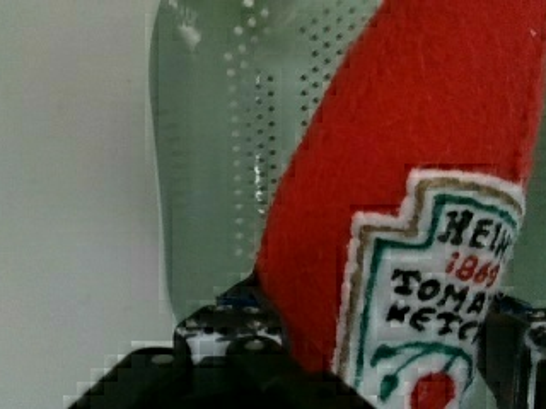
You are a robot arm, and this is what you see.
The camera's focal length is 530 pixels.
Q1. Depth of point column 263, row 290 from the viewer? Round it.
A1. 7 in

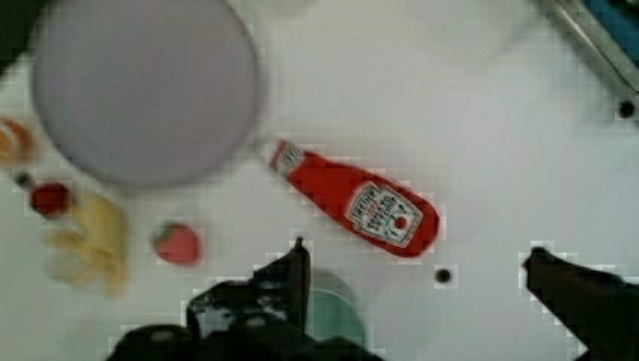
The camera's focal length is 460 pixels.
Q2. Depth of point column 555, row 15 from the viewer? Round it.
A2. 21 in

